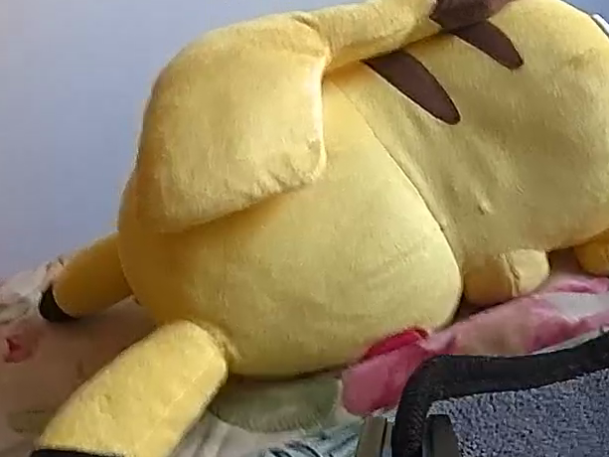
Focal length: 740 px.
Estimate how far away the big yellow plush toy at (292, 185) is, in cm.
46.0
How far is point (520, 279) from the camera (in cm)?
49.0
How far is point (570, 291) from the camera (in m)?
0.49
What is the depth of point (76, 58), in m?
1.28
